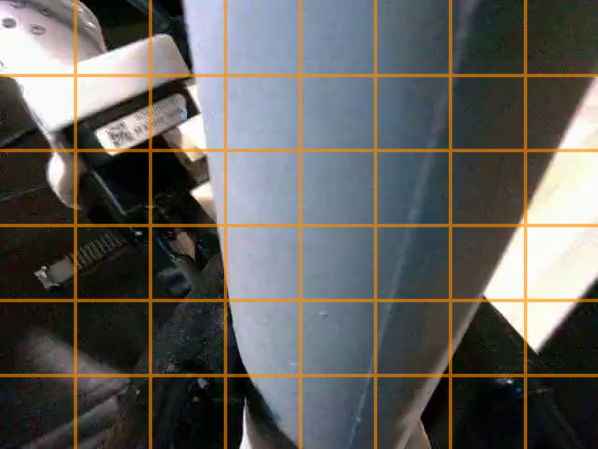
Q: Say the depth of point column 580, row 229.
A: It's 8.1 in away.
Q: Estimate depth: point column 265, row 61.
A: Depth: 1.6 in.
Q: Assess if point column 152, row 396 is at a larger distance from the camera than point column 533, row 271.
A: No.
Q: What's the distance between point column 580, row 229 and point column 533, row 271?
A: Estimated: 1.5 in.
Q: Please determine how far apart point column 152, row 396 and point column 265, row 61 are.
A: Around 2.2 in.
